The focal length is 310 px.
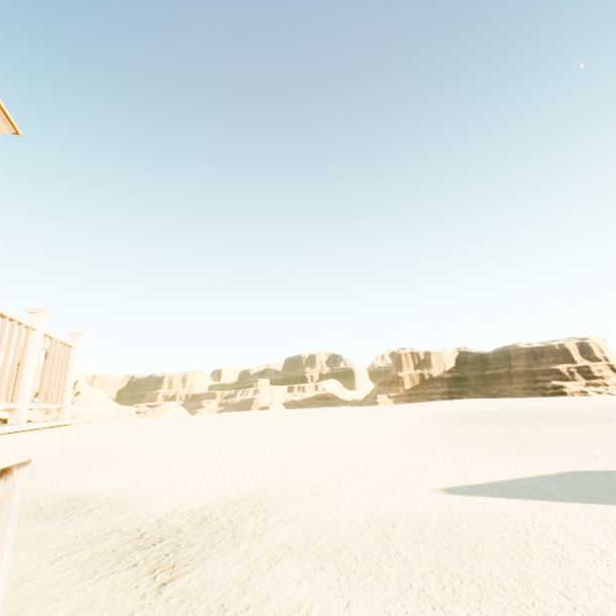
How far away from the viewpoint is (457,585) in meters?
5.82

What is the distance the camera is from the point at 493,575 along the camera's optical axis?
605cm

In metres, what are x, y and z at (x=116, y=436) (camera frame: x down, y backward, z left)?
(18.32, -44.73, 27.05)

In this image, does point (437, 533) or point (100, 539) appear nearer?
point (437, 533)

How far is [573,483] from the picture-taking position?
1116 cm

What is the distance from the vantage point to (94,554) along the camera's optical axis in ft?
26.6

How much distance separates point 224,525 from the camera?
370 inches

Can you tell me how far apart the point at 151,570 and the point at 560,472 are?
583 inches

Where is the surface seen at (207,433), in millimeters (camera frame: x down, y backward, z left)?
(16160, -40256, 12856)

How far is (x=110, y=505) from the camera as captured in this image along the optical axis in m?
12.2

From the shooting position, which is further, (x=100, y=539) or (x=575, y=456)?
(x=575, y=456)

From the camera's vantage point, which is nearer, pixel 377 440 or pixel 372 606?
pixel 372 606

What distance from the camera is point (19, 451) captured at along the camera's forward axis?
2.59 meters

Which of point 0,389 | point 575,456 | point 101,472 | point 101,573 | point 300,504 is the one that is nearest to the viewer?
point 0,389

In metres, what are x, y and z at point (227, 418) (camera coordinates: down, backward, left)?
(26.95, -75.97, 19.29)

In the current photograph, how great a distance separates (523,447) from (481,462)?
5.09 m

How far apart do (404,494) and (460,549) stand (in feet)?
14.0

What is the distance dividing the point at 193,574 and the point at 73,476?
16.3 metres

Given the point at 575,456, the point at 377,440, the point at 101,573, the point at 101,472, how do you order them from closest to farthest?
1. the point at 101,573
2. the point at 575,456
3. the point at 101,472
4. the point at 377,440

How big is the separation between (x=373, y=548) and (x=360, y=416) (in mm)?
48025

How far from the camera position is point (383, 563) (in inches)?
265

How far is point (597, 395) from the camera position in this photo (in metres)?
63.8

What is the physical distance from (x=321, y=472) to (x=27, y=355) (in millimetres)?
14895
